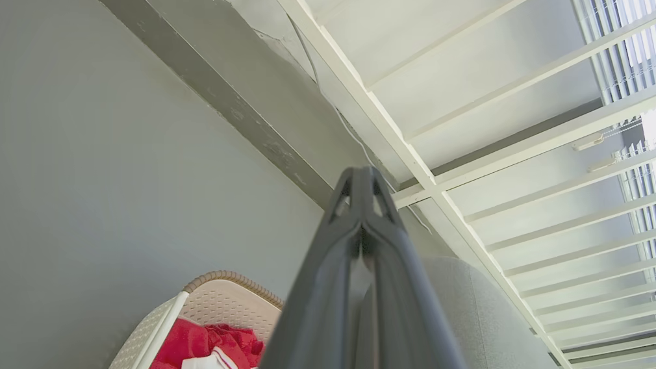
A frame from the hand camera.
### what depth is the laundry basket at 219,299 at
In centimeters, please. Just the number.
45

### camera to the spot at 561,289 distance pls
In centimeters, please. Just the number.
121

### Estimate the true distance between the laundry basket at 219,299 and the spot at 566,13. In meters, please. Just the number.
1.05

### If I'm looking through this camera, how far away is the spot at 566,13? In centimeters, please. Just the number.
77

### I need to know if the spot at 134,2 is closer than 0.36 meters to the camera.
Nope.

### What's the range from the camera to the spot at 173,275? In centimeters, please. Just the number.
51

